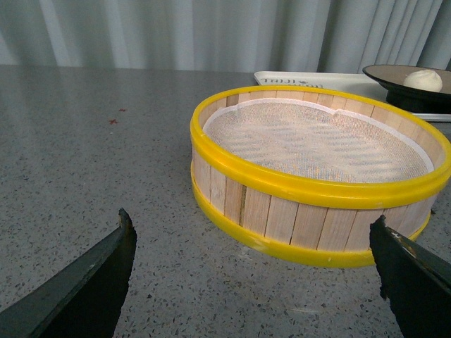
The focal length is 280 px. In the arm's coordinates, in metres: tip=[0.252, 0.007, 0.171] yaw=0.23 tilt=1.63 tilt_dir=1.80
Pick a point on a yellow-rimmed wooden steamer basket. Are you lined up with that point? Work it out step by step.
Yellow-rimmed wooden steamer basket: pixel (309, 221)
Going straight down, the gripper lands: below the image
Error right in the image ≈ 0.046 m
Error up in the image ≈ 0.063 m
Image right, in the arm's axes = (cos(yaw), sin(yaw)) = (cos(0.23), sin(0.23)) = (0.974, 0.228)
Image up, in the arm's axes = (-sin(yaw), cos(yaw)) = (-0.228, 0.974)
Move = error right · image right + error up · image up = 0.046 · (0.974, 0.228) + 0.063 · (-0.228, 0.974) = (0.030, 0.072) m
New position = tip + move = (0.252, 0.007) + (0.030, 0.072) = (0.282, 0.079) m
Distance to move = √(0.030² + 0.072²) = 0.078 m
Lined up (within 0.02 m)? 0.078 ≥ 0.02, so no
